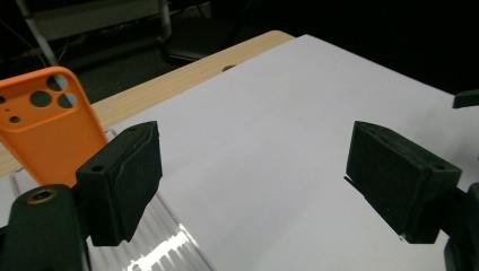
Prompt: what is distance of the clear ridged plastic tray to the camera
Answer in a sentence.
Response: In camera coordinates, the clear ridged plastic tray has a depth of 10.1 in.

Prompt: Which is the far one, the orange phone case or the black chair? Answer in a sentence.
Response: Given the orange phone case and the black chair, the farther one from the lens is the black chair.

